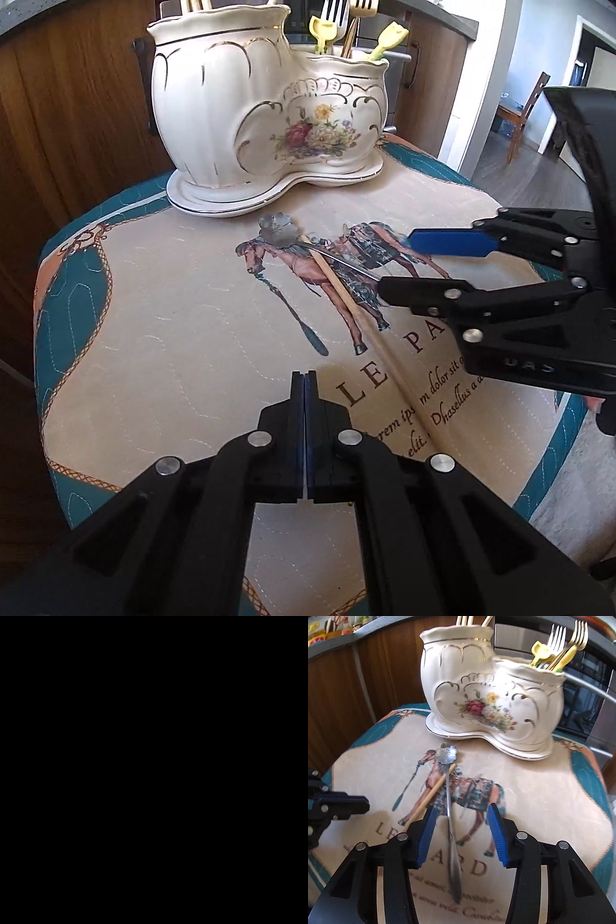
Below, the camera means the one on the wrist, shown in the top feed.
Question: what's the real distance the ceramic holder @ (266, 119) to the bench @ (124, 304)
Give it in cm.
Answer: 14 centimeters

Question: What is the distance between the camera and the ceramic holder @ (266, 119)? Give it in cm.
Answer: That's 14 centimeters.

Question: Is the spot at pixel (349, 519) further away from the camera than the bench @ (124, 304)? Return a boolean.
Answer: false

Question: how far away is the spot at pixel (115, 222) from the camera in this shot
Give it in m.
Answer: Maybe 0.19 meters.

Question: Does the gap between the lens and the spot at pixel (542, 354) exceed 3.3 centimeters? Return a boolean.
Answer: true

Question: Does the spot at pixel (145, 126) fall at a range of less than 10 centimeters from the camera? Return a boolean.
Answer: false

